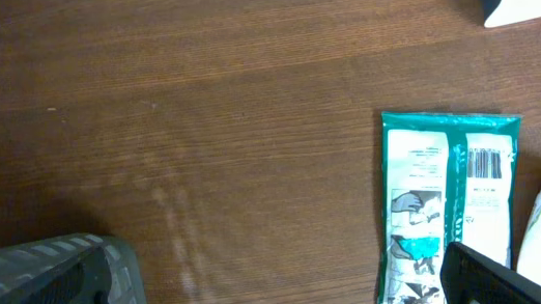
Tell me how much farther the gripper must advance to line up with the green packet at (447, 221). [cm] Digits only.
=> 20.5
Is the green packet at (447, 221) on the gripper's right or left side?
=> right
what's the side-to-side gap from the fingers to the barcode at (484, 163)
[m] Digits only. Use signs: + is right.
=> 0.213
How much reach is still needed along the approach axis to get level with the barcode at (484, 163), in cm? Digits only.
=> 23.0
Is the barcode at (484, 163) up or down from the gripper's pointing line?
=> down
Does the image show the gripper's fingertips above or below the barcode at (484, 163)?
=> below
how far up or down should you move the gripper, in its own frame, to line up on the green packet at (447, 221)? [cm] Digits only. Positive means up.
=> -15.0
